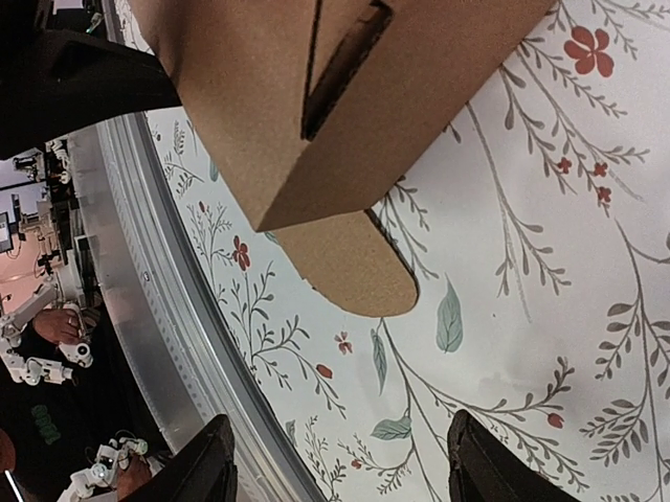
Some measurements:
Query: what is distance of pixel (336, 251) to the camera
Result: About 143 mm.
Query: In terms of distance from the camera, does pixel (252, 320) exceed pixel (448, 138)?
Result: Yes.
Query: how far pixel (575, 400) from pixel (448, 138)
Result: About 92 mm.
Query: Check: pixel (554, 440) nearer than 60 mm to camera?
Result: No.
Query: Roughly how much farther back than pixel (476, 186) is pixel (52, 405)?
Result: About 611 mm.
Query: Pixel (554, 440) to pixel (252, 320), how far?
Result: About 168 mm.
